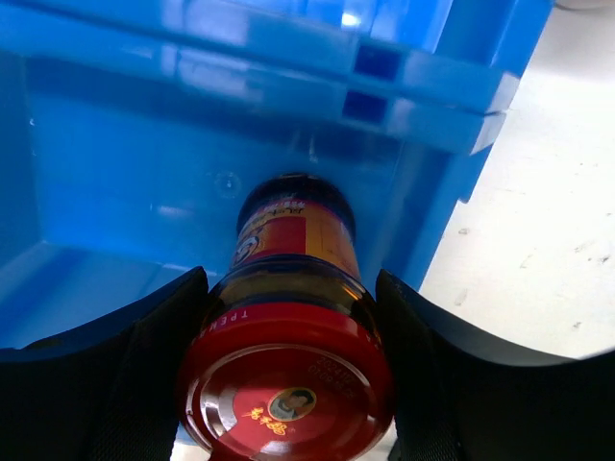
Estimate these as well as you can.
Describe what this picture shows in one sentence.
A black gripper holds a glass jar with a red lid over a blue plastic container on a pale surface.

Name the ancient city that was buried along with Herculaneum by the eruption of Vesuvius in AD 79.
Pompeii

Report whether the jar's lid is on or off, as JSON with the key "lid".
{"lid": "on"}

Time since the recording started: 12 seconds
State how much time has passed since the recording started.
12 seconds

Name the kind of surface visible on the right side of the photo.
A white, speckled or marked surface

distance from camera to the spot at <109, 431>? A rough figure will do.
8cm.

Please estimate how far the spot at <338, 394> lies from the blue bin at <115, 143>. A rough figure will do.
18cm.

